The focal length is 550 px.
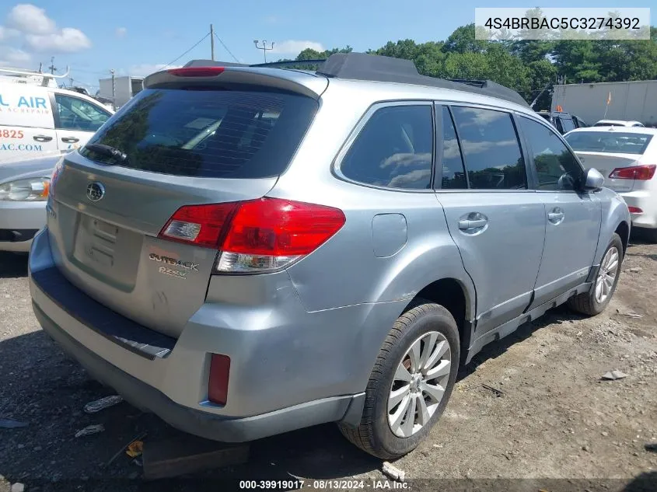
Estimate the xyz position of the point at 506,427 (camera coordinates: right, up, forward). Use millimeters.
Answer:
(994, -1011, 3051)

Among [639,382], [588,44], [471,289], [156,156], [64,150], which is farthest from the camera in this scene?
[588,44]

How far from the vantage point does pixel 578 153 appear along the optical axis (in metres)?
7.68

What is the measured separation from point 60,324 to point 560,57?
86.9 m

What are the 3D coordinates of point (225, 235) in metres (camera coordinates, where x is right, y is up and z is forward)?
(-0.37, 0.04, 1.98)

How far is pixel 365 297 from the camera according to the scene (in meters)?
2.22

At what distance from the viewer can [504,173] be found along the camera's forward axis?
10.8ft

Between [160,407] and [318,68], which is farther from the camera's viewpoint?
[318,68]

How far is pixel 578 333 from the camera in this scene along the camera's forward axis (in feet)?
14.8

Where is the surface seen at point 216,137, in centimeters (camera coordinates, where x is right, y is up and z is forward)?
(-47, 45, 230)

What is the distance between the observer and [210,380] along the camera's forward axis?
6.55 ft

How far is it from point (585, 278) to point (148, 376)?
3.57m

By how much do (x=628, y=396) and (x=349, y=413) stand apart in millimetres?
2164

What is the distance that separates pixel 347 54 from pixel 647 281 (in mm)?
4935

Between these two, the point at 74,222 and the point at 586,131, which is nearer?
the point at 74,222

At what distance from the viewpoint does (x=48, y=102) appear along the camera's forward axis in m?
7.30

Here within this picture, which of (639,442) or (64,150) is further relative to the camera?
(64,150)

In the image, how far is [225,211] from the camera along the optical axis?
200cm

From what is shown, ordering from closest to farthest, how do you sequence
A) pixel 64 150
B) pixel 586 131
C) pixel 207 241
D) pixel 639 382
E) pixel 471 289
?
pixel 207 241, pixel 471 289, pixel 639 382, pixel 64 150, pixel 586 131

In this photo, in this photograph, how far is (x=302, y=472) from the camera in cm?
259

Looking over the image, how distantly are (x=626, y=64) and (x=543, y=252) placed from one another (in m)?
77.5

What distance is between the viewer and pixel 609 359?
402cm

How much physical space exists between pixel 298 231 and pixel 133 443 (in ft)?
4.98
